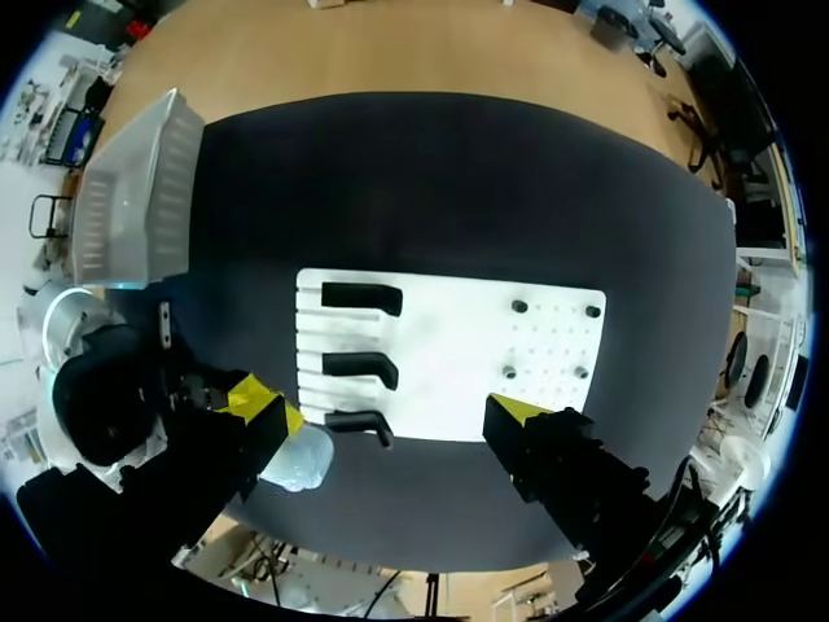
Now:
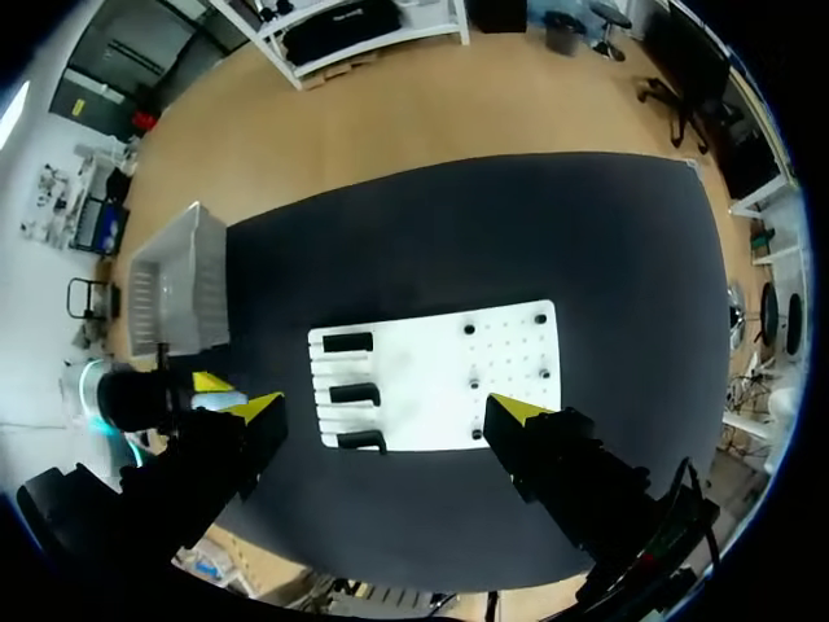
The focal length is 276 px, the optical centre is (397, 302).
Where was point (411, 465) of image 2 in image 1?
[412, 454]
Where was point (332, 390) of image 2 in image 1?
[325, 357]
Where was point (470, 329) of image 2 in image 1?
[522, 307]
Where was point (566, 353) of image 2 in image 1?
[603, 353]
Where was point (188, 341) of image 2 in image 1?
[137, 268]
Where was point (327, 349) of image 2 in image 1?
[326, 301]
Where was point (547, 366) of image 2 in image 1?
[585, 364]
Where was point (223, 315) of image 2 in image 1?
[183, 238]
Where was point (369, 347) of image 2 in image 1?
[393, 309]
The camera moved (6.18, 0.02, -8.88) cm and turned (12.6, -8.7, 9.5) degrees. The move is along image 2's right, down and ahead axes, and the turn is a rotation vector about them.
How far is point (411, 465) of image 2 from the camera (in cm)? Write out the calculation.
Same point in image 1: (412, 454)
Lens distortion: too large to triangulate
Depth ≈ 29.8 cm
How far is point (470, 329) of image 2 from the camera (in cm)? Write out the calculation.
Same point in image 1: (522, 307)
Lens distortion: too large to triangulate
Depth ≈ 28.9 cm
